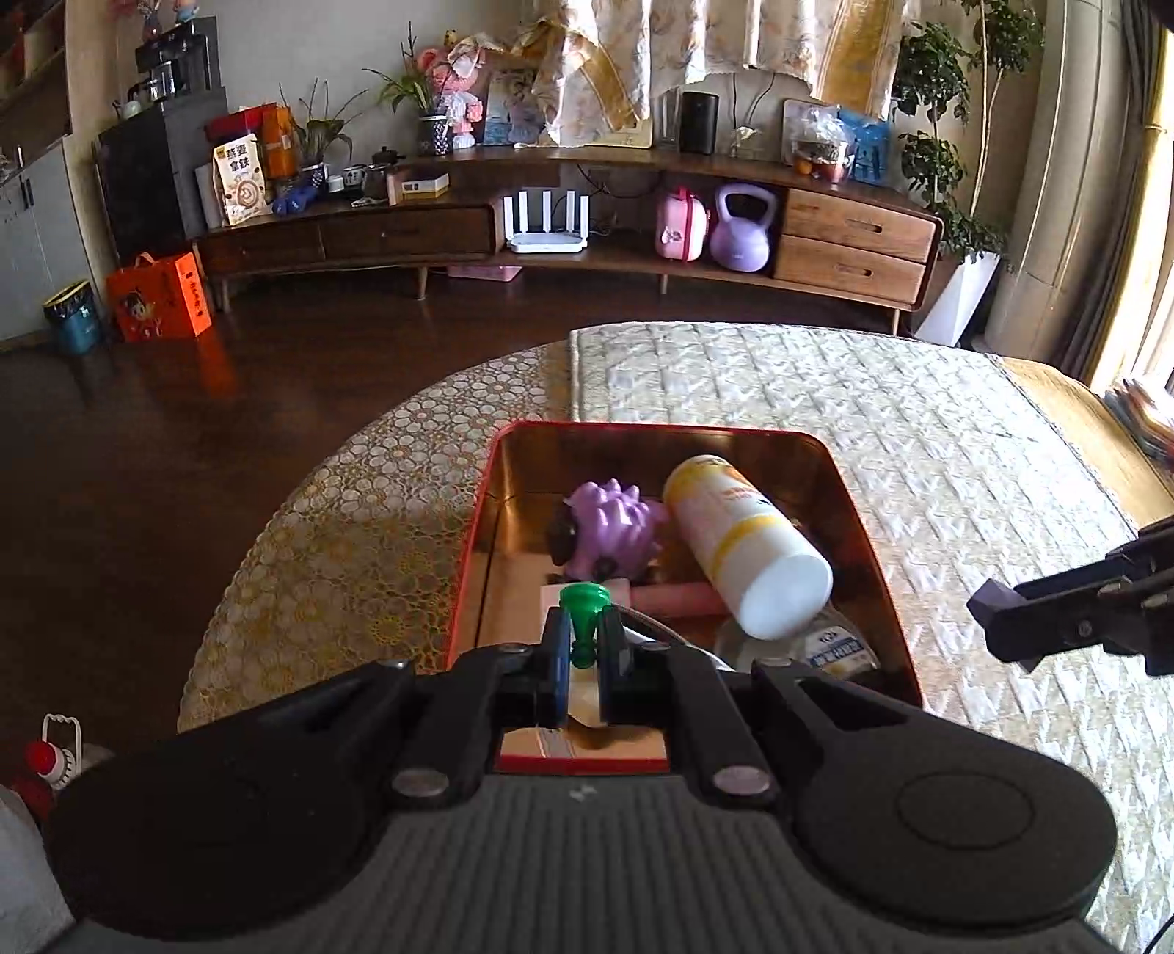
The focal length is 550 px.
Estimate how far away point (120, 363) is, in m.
1.524
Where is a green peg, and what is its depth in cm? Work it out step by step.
Pixel: (582, 613)
Opposite edges: (585, 582), (585, 668)
Size in pixels = 668 - 582 = 86 px
Real size ≈ 2.4 cm
Depth = focal length · real size / size in pixels = 550 · 2.4 / 86 = 15.3 cm
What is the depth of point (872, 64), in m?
1.120
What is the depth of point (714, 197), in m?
1.416
